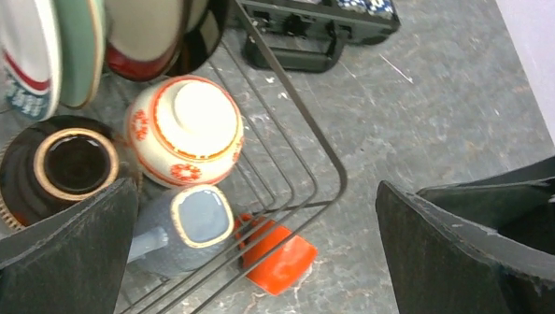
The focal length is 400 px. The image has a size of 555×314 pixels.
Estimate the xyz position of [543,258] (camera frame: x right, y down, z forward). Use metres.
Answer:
(0.053, 0.020, 0.083)

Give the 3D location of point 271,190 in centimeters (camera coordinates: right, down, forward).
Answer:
(-0.7, 3.4, 42.0)

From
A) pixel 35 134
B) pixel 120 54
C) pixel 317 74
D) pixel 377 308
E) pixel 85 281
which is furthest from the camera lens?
pixel 317 74

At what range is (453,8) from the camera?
0.755m

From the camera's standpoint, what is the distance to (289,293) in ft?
1.360

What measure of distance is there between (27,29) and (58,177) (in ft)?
0.314

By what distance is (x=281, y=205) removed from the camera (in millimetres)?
442

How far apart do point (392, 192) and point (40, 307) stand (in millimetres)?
102

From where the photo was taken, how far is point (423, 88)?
0.631 metres

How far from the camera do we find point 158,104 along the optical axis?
1.106ft

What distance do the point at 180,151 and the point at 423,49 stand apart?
49.4 cm

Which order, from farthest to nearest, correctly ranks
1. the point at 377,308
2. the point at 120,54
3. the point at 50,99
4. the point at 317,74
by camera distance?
the point at 317,74
the point at 377,308
the point at 120,54
the point at 50,99

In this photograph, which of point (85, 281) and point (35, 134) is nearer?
point (85, 281)

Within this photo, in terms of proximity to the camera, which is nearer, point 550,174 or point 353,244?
point 550,174

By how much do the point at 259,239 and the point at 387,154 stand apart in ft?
0.883

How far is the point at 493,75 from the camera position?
2.452 ft

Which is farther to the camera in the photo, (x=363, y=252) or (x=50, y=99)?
(x=363, y=252)

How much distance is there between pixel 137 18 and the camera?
324 mm

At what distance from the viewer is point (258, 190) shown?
0.434 meters

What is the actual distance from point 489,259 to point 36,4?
0.754 feet

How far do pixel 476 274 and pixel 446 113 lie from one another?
60.7cm

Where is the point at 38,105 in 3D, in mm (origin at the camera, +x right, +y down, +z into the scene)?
(-171, -37, 280)

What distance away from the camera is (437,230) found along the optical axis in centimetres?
10.0
